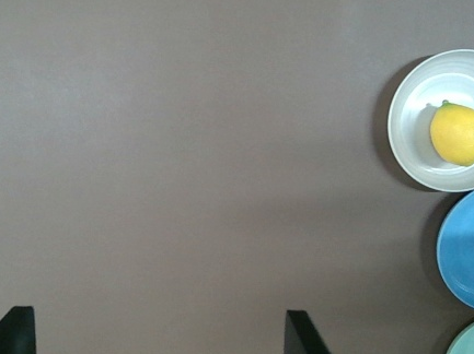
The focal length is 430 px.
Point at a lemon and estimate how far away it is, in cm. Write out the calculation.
Position in the image: (460, 133)
Endpoints: (447, 159), (471, 110)
Apparent span = √((471 − 447)² + (159 − 110)²) = 55 px
Physical span ≈ 7.0 cm
Depth = focal length × physical span ÷ apparent span = 430 × 7.0 ÷ 55 = 54.7 cm
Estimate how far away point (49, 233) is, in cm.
63.0
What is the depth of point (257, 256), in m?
0.633
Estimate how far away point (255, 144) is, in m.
0.615
